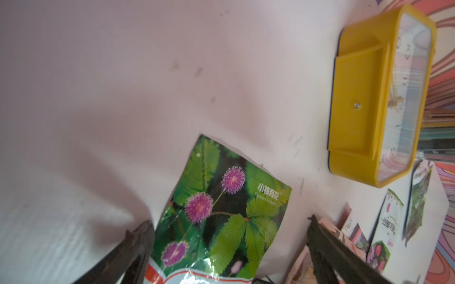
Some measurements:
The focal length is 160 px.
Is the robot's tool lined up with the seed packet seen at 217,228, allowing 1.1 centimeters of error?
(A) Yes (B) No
(B) No
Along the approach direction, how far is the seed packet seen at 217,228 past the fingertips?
15 millimeters
